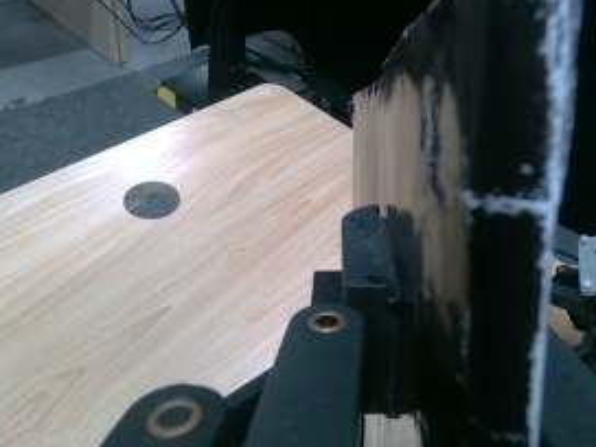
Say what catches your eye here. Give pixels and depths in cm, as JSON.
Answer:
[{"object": "magazine", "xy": [507, 196], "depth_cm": 4.3}]

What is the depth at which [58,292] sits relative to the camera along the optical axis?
380mm

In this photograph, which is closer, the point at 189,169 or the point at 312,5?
the point at 189,169

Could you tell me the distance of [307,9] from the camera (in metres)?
1.54

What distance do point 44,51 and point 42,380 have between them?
1.63 m

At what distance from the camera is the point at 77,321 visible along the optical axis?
36.6 cm

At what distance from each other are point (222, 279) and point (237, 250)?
1.31 inches

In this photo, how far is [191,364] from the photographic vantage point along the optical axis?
354 mm

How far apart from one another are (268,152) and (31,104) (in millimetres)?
1218

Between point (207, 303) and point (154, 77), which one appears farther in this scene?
point (154, 77)

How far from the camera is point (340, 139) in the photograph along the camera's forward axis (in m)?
0.56

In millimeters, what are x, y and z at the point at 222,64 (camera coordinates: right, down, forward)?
(-237, -508, 1541)

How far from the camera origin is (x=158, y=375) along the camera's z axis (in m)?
0.34

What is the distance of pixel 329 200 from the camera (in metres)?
0.49

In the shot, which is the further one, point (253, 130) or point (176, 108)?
point (176, 108)

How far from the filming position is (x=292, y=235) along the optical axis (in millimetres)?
452

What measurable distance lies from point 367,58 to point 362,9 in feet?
0.48

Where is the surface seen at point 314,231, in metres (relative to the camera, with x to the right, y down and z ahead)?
(0.017, 0.007, 0.459)
